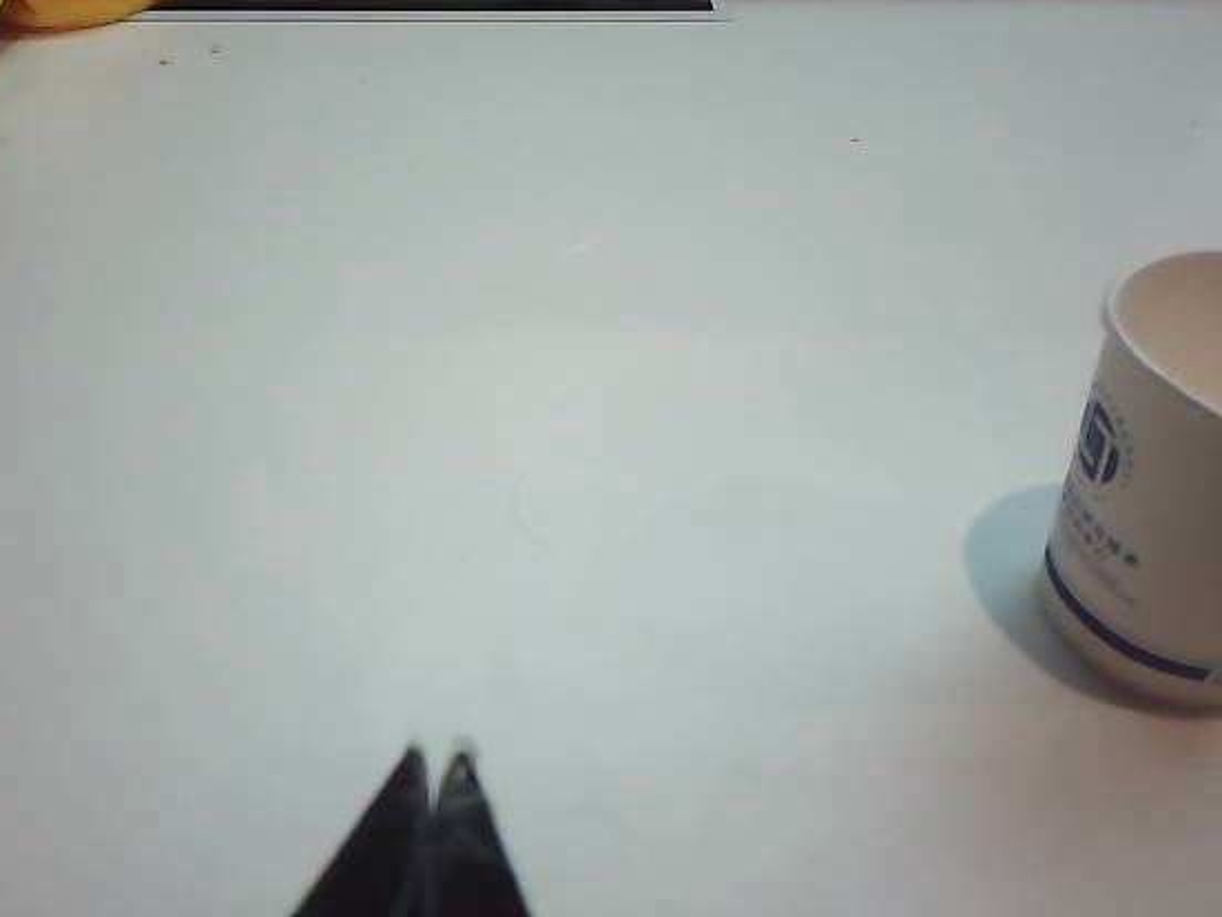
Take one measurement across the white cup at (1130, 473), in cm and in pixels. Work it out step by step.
Physical size ≈ 9.6 cm
Endpoints: (1130, 275), (1130, 689)
Size in the image = 689 − 275 = 414 px
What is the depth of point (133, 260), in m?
0.398
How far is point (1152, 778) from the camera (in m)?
0.219
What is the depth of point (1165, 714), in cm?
23.1
